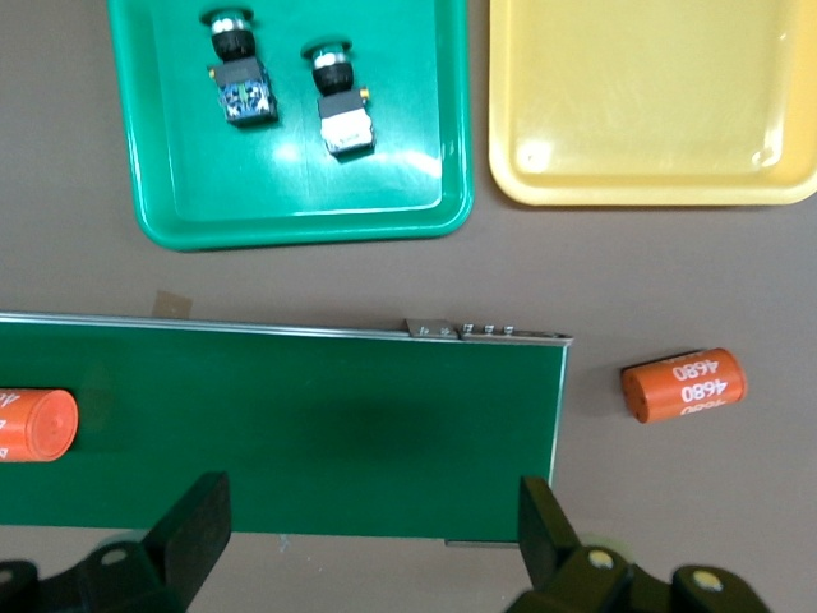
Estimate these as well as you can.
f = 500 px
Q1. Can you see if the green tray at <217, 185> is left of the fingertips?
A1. yes

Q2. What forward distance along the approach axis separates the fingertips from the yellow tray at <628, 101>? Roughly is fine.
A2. 24 centimetres.

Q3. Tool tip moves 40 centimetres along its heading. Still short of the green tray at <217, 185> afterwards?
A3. no

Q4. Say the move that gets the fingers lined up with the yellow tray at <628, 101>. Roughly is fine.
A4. Go 18 centimetres to the right and 19 centimetres up.

